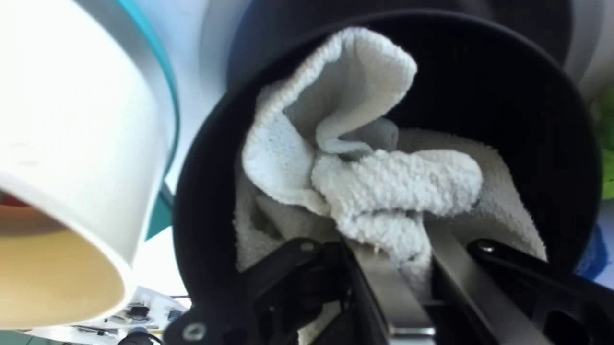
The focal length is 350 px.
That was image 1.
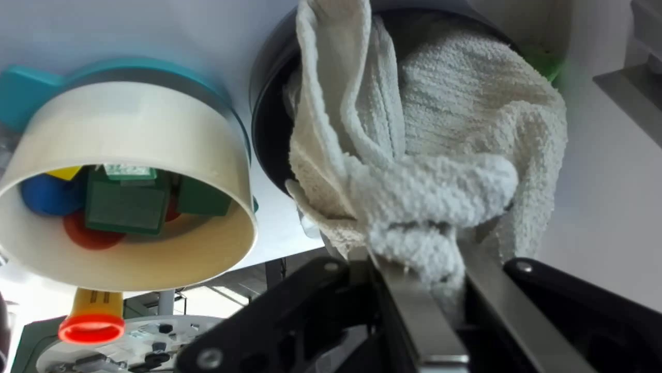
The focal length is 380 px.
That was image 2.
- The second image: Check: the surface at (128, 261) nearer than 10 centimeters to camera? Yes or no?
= no
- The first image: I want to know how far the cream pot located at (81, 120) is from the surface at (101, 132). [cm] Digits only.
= 0.6
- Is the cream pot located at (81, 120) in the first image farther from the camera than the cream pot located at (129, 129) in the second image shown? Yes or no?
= no
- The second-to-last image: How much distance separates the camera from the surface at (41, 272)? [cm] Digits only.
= 14.3
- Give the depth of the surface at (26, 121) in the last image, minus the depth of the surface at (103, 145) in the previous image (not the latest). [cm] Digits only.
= 11.2
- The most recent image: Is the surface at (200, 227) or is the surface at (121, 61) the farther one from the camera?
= surface at (200, 227)
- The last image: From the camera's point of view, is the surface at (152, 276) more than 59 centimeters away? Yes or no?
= no
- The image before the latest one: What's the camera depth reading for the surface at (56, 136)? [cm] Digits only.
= 8.6
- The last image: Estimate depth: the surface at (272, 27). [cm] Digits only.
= 21.2
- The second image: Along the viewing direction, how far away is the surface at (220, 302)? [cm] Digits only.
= 308.4
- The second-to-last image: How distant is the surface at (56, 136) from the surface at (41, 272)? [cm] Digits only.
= 8.9
